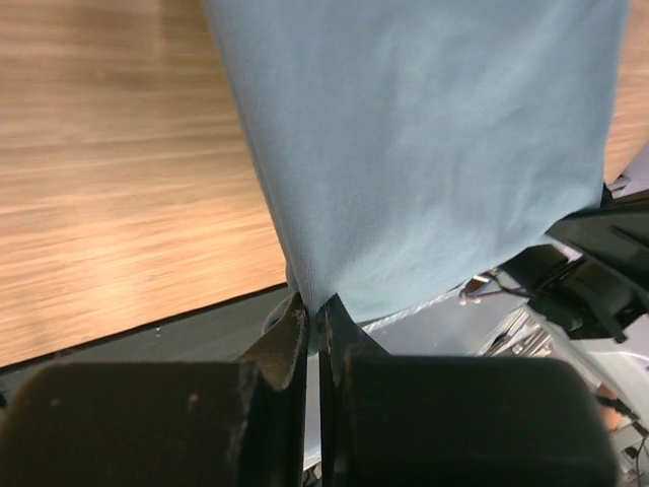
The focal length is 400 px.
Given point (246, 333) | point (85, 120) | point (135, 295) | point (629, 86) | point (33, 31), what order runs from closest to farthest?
point (33, 31)
point (85, 120)
point (135, 295)
point (246, 333)
point (629, 86)

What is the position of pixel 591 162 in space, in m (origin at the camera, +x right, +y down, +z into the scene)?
(0.168, -0.052, 0.249)

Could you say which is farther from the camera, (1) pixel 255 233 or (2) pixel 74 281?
(1) pixel 255 233

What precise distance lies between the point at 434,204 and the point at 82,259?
0.18m

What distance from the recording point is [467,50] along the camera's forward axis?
19.8cm

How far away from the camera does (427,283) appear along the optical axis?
20.8 centimetres

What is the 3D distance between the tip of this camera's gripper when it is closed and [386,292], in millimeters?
49

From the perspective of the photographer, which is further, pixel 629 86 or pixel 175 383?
pixel 629 86

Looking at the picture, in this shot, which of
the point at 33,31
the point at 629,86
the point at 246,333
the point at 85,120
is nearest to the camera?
the point at 33,31

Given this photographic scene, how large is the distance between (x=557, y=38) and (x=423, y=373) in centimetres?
25.9

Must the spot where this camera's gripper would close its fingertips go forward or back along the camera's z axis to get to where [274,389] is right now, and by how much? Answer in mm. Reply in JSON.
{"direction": "back", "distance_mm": 106}

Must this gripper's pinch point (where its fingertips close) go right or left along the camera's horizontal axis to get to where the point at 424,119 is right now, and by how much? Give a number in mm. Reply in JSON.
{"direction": "right", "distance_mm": 53}

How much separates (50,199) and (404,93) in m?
0.16

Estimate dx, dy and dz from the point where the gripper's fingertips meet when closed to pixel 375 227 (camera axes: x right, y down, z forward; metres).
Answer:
(0.026, -0.026, 0.029)

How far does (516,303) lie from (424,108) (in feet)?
2.22

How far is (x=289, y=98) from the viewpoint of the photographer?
155 millimetres

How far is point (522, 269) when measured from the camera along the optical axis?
45.4cm

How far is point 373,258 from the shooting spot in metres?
0.18

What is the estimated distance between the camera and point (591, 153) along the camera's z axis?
0.814 ft

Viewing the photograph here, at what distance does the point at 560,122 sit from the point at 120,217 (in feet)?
0.83

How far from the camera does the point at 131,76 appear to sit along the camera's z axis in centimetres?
15.1

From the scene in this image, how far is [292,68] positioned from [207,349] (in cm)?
21.8

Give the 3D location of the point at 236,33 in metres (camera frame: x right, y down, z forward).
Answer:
(-0.032, -0.075, 0.141)

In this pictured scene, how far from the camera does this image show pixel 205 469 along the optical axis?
0.095ft

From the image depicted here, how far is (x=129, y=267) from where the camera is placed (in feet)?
0.69

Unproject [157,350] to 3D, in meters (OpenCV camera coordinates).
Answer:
(-0.113, 0.071, 0.267)

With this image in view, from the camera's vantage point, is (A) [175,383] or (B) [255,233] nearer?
(A) [175,383]
